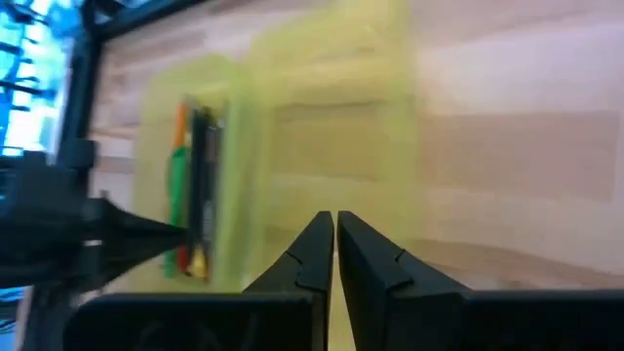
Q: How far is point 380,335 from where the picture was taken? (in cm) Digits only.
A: 6.6
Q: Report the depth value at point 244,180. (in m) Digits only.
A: 0.275
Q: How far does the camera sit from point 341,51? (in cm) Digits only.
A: 24.1
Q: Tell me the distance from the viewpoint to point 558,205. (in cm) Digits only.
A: 15.4
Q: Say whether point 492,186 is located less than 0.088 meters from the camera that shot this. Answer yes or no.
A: No
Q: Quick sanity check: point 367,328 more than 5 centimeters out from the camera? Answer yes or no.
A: Yes
